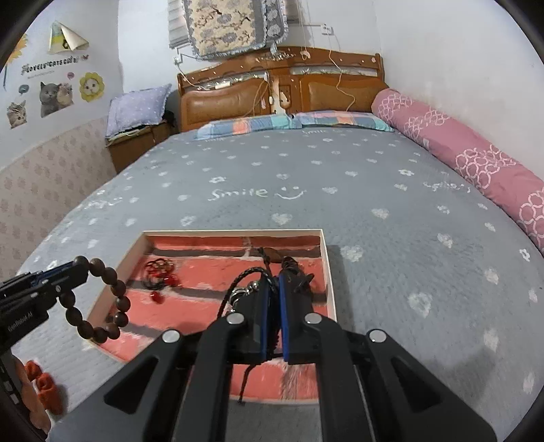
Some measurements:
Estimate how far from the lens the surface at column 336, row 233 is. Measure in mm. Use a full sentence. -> The surface at column 336, row 233 appears at a camera distance of 361mm.
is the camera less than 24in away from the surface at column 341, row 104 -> no
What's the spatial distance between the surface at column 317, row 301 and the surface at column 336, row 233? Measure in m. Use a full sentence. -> The vector from the surface at column 317, row 301 to the surface at column 336, row 233 has a length of 0.150m.
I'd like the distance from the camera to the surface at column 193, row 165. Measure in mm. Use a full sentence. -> Measured from the camera, the surface at column 193, row 165 is 785mm away.
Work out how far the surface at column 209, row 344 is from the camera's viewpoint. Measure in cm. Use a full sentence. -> The camera is separated from the surface at column 209, row 344 by 6.1cm.
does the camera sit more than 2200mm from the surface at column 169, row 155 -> no
